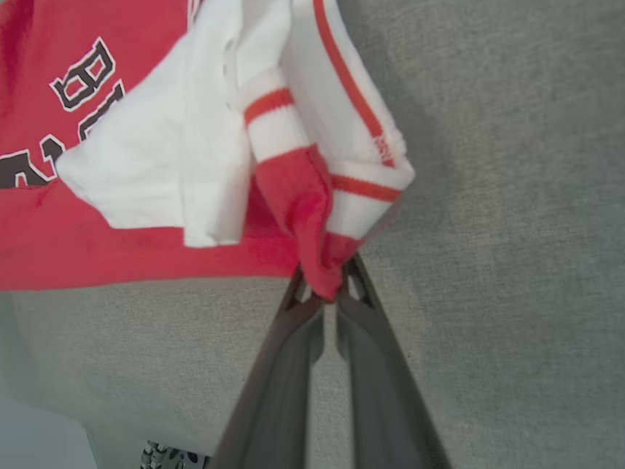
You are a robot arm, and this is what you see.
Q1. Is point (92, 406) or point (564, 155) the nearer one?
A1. Point (564, 155).

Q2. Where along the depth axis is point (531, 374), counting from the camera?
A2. 13.3 cm.

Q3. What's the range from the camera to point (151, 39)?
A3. 17.3 cm.

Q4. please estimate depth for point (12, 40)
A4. 22.7 cm.

